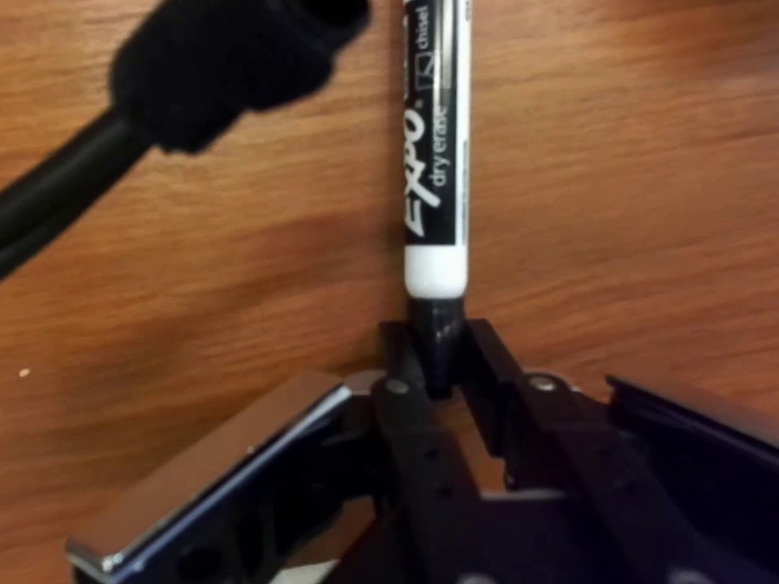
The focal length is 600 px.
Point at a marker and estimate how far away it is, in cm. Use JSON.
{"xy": [434, 144], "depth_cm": 15.1}
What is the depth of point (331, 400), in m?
0.119
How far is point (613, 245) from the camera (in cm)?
17.6
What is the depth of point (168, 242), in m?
0.170
